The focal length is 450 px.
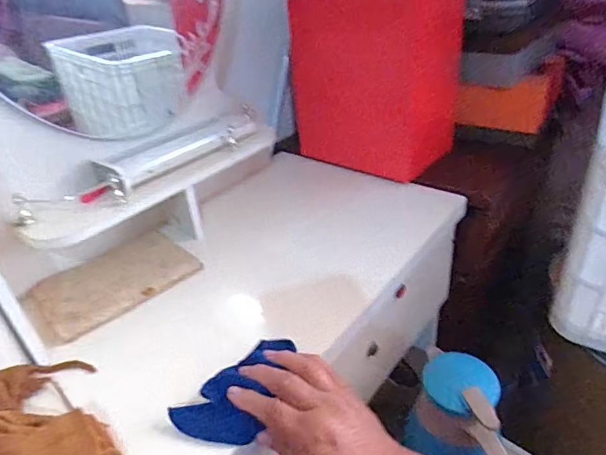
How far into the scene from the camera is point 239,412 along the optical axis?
0.390 m

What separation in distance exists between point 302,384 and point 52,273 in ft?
1.292

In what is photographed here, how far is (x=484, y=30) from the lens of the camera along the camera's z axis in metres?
0.710

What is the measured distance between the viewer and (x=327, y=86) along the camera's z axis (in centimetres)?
77.0

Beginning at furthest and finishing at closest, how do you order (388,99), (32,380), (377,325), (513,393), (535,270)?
(513,393) → (535,270) → (388,99) → (377,325) → (32,380)

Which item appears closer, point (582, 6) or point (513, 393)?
point (582, 6)

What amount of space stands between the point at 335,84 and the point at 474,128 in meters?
0.308

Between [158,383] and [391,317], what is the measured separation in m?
0.306

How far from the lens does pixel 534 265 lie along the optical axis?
2.698 feet

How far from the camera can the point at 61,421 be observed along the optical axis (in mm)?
377

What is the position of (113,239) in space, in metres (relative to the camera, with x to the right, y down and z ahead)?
(-0.272, 0.018, 0.641)

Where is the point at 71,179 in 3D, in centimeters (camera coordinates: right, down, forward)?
(-29.3, -6.1, 56.4)

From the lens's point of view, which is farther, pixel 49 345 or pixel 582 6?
pixel 582 6

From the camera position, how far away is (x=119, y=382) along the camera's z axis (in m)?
0.448

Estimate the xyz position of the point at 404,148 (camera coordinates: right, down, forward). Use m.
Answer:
(0.165, -0.127, 0.719)

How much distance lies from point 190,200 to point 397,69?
374 mm

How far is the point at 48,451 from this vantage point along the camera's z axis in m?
0.355

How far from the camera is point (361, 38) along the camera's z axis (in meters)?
0.708

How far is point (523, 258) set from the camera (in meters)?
0.834

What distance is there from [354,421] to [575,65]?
0.844m

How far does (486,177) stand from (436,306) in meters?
0.288

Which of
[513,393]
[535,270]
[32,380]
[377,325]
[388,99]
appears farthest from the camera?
[513,393]

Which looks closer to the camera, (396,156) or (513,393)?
(396,156)
